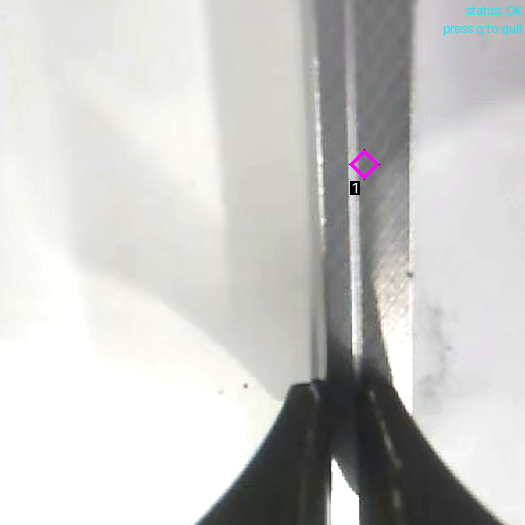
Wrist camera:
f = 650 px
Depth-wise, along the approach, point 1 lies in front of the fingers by 0.009 meters.
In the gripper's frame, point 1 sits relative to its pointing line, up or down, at 0.052 meters up.
